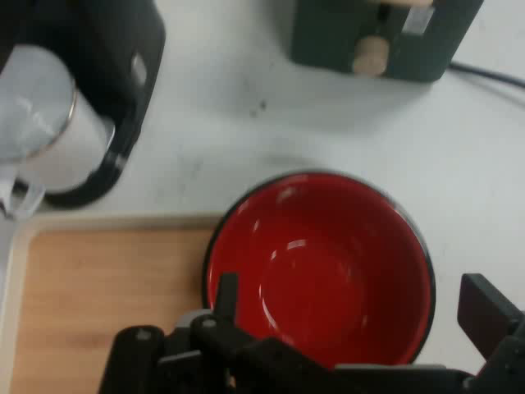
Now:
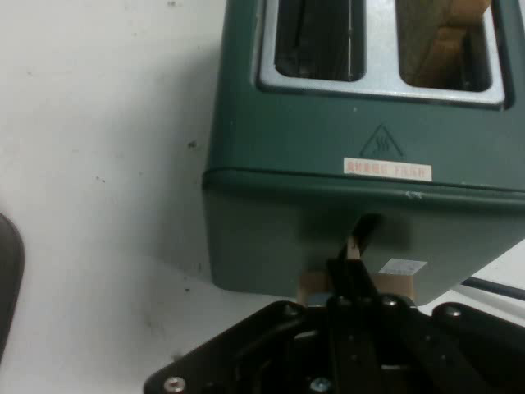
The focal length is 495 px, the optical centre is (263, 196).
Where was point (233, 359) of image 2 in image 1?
out of view
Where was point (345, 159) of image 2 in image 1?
out of view
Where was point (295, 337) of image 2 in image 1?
out of view
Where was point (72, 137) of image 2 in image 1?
out of view
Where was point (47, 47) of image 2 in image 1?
out of view
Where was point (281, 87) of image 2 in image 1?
out of view
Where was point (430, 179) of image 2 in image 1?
out of view
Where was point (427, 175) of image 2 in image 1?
out of view
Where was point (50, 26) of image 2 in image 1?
out of view
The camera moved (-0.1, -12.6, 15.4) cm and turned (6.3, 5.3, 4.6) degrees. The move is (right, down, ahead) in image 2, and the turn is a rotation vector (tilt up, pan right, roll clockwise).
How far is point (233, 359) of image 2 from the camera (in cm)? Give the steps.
Same point in image 1: out of view, so can't triangulate
Depth ≈ 11.4 cm
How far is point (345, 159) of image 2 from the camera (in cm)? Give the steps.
Same point in image 1: out of view, so can't triangulate
Depth ≈ 17.9 cm
